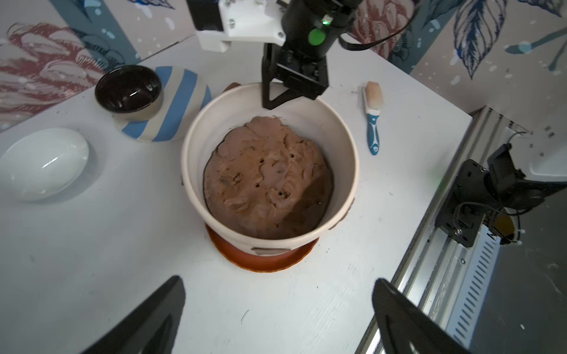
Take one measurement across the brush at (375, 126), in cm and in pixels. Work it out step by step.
Real size ≈ 17.9 cm
Opposite edges: (370, 81), (378, 151)
Size in the image = sqrt((378 - 370)^2 + (151 - 81)^2) = 70 px
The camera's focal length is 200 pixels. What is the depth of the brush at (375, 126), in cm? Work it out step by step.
Depth = focal length * real size / size in the image = 200 * 17.9 / 70 = 51.1 cm
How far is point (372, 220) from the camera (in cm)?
39.1
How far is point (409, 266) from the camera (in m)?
0.364
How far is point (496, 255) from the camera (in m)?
0.386
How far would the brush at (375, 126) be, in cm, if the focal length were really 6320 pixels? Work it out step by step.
Depth = focal length * real size / size in the image = 6320 * 17.9 / 70 = 1616.1 cm
